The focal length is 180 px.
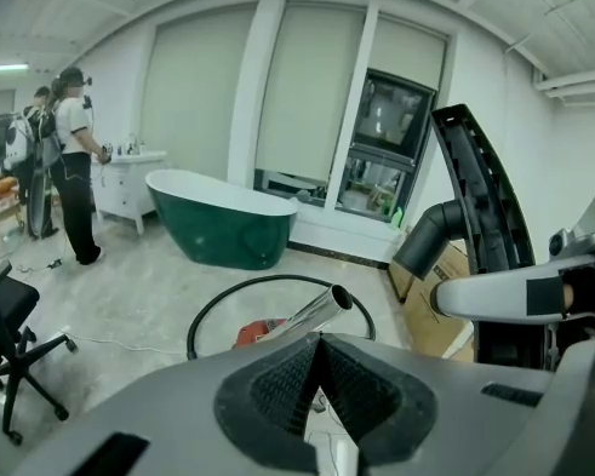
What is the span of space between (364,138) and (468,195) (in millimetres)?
1775

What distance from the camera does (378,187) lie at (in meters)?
1.719

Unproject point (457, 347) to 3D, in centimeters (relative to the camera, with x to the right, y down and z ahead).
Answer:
(76.1, 53.4, 61.0)

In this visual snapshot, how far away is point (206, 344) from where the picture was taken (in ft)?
2.700

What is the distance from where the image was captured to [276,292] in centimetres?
125.9

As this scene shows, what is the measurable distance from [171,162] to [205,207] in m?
1.291

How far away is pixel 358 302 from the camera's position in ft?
4.050

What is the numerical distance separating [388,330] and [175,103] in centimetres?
290.1

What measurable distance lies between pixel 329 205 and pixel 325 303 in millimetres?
1535

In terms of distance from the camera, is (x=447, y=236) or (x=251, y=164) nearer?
(x=447, y=236)

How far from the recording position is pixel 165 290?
3.552 ft

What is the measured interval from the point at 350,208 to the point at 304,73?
139.9cm

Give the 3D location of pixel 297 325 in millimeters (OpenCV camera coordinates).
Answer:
(-1, 105, 208)

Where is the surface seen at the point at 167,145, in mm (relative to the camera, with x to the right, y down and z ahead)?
(-1486, -1038, 1766)

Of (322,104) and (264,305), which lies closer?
(264,305)

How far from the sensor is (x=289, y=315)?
3.578 feet

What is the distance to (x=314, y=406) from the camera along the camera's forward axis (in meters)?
0.582

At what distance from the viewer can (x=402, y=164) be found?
155.4cm

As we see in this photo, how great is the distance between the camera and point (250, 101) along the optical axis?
1.396 m

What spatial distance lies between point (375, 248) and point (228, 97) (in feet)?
6.753

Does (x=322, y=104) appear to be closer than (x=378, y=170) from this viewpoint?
Yes

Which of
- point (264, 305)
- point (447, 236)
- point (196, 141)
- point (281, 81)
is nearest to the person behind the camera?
point (447, 236)

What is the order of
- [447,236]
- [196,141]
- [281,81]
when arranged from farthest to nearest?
[196,141], [281,81], [447,236]
